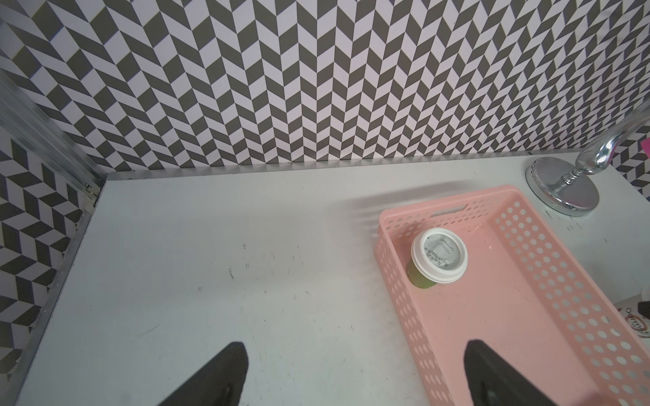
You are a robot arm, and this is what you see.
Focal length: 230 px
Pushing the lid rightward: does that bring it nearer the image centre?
No
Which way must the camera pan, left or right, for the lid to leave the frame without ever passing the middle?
Left
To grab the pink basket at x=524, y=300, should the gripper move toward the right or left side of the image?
Right
